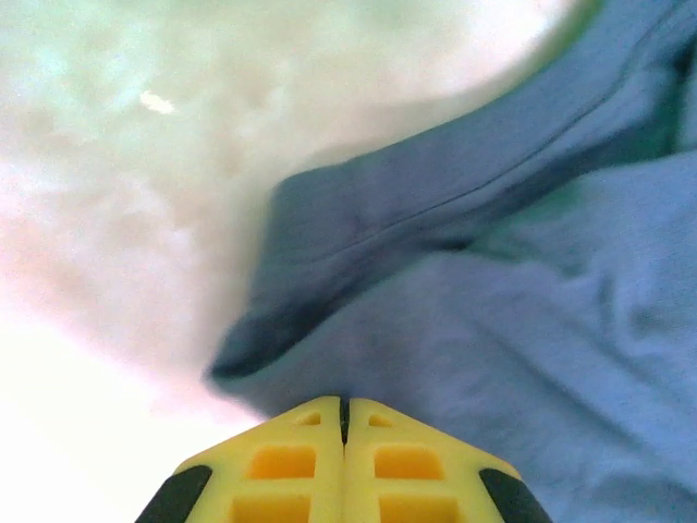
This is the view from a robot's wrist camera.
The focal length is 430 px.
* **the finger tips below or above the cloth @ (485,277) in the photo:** below
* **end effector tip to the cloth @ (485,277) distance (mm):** 47
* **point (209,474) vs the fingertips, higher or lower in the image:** lower
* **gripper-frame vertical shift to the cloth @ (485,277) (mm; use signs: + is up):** 24
